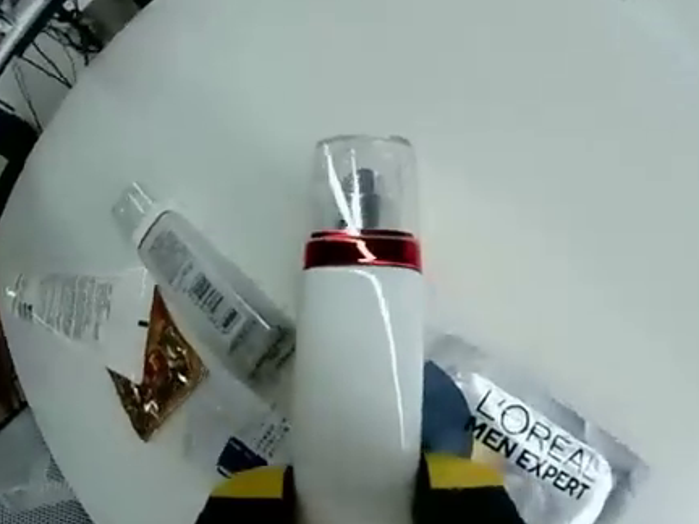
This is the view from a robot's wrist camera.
Using depth, how far is the flat white tube at column 67, row 306 from the round white table at column 604, row 133 in centimetres? Leave out the unit. 30.7
distance from camera to the slim grey-white tube at column 203, row 278 in centimetres? Leave out the unit. 12.0
Compare the white pump bottle at column 358, row 408 with the round white table at column 604, row 133: which one is closer to the camera? white pump bottle
Which is farther away in this picture, point column 235, row 490 or the gold foil sachet at column 159, row 371? gold foil sachet at column 159, row 371
I'm trying to figure out if the flat white tube at column 67, row 306 or point column 455, row 322 is closer to the camera. Which? point column 455, row 322
What's the spatial distance between the gold foil sachet at column 159, row 371 and point column 455, row 322 in centimetres? Leave out the unit. 13.9
nearer the camera? point column 552, row 154 or point column 326, row 133 point column 552, row 154
